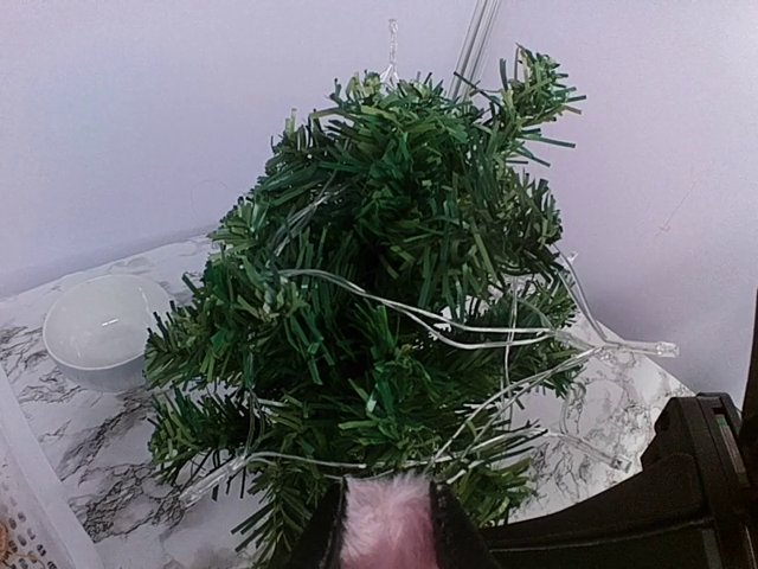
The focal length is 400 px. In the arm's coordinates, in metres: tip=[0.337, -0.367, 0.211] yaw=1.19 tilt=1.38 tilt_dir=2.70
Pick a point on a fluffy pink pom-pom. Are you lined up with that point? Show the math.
Fluffy pink pom-pom: at (387, 526)
Where the gripper would land, going straight down: (390, 500)
Gap right in the picture ≈ -0.004 m
Gap up in the picture ≈ -0.012 m
Picture right, in the arm's axes = (cos(yaw), sin(yaw)) = (cos(1.19), sin(1.19)) = (0.372, 0.928)
Picture up, in the arm's axes = (-sin(yaw), cos(yaw)) = (-0.928, 0.372)
Move = gap right × picture right + gap up × picture up = -0.004 × (0.372, 0.928) + (-0.012) × (-0.928, 0.372) = (0.010, -0.008) m
Target = tip + move = (0.337, -0.367) + (0.010, -0.008) = (0.347, -0.375) m
Length of the move = √(0.010² + (-0.008)²) = 0.013 m
Lined up (within 0.02 m)? 0.013 < 0.02, so yes
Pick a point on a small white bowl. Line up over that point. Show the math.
Small white bowl: at (96, 325)
Where the gripper would land, going straight down: (390, 500)
Gap right in the picture ≈ -0.234 m
Gap up in the picture ≈ 0.184 m
Picture right, in the arm's axes = (cos(yaw), sin(yaw)) = (cos(1.19), sin(1.19)) = (0.372, 0.928)
Picture up, in the arm's axes = (-sin(yaw), cos(yaw)) = (-0.928, 0.372)
Move = gap right × picture right + gap up × picture up = -0.234 × (0.372, 0.928) + 0.184 × (-0.928, 0.372) = (-0.258, -0.149) m
Target = tip + move = (0.337, -0.367) + (-0.258, -0.149) = (0.079, -0.516) m
Length of the move = √((-0.258)² + (-0.149)²) = 0.298 m
Lined up already (within 0.02 m)? 0.298 ≥ 0.02, so no
